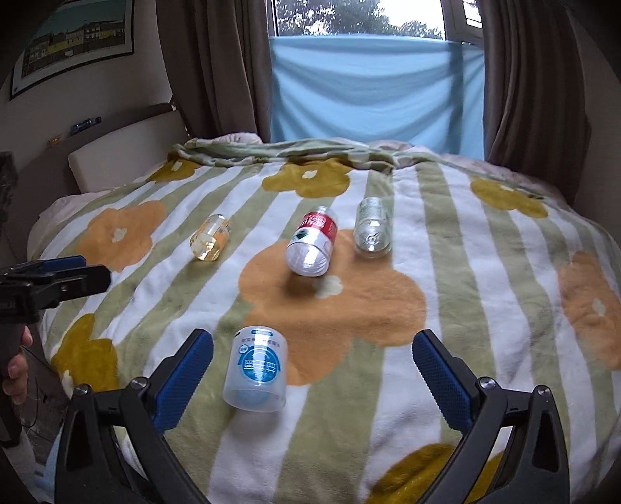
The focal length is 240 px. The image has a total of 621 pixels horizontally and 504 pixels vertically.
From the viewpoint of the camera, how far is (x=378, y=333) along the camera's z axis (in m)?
0.260

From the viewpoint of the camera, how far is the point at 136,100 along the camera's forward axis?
28.96 inches

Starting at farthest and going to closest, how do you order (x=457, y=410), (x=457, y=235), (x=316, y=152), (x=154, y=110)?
(x=154, y=110) → (x=316, y=152) → (x=457, y=235) → (x=457, y=410)

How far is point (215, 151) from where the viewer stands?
0.741 meters

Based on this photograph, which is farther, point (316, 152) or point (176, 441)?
point (316, 152)

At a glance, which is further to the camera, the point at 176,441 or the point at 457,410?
the point at 176,441

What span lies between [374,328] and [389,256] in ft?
0.454

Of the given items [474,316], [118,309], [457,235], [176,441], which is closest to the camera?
[176,441]

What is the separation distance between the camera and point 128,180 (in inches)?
28.84

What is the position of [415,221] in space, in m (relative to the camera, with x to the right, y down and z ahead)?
(0.204, -0.080, 0.426)

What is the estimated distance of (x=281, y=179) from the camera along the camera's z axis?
61.0 cm

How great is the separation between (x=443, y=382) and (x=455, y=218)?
43.2 centimetres

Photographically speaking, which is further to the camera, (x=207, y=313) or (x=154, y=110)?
(x=154, y=110)

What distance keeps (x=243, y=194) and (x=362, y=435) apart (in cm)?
55.3

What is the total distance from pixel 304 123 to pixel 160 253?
0.908m

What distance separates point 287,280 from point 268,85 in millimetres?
990

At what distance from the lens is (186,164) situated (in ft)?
2.304

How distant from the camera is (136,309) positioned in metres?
0.304

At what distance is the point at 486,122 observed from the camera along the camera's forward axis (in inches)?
27.20

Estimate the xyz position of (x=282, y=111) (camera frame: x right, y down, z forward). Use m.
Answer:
(-0.132, -0.724, 0.968)

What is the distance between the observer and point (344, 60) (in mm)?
769

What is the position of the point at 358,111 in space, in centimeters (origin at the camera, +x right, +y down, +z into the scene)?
(21.8, -69.3, 91.5)

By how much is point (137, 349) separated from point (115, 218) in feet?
1.487
